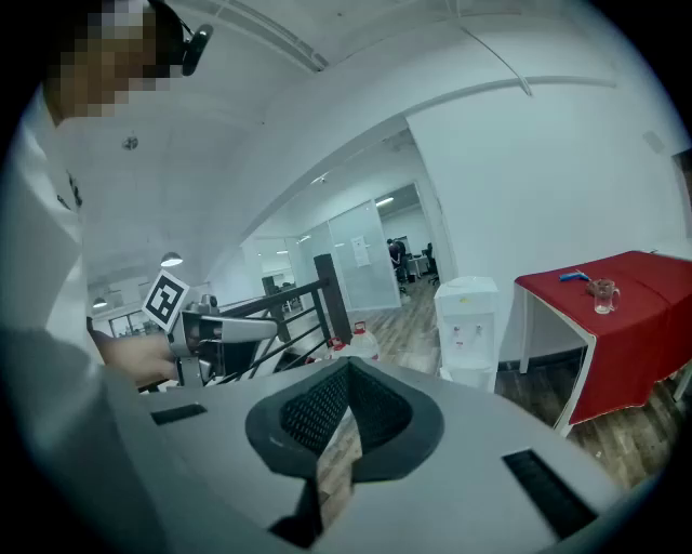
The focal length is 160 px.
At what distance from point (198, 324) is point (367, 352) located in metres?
1.404

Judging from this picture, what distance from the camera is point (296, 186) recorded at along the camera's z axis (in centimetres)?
169.8

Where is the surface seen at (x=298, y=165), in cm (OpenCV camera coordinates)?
(-53.2, -123.6, 151.3)

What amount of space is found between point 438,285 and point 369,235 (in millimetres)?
2428

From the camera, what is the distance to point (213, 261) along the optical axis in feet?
11.606

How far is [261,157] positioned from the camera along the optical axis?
5.952ft

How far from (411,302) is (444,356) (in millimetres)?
2820

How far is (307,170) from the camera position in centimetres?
147.0

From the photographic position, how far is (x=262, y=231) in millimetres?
3674

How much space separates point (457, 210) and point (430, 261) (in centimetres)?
380.2

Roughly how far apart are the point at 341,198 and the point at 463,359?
3.664m

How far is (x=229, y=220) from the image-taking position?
100.67 inches

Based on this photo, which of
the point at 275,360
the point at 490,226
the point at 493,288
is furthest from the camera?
the point at 275,360

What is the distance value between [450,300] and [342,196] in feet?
11.367

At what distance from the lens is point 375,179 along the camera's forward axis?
3.029 meters

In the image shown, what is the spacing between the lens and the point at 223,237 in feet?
9.228

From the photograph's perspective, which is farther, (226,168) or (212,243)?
(212,243)

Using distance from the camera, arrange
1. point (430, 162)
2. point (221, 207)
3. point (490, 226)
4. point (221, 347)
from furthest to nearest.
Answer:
point (221, 207)
point (430, 162)
point (490, 226)
point (221, 347)

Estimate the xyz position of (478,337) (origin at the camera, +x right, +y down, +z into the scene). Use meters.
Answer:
(0.634, 0.282, 0.646)

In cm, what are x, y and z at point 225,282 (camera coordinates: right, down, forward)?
(-345.2, 10.4, 395.7)

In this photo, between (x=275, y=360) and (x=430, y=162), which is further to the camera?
(x=275, y=360)

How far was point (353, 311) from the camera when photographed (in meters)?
4.011

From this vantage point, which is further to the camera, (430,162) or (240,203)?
(240,203)
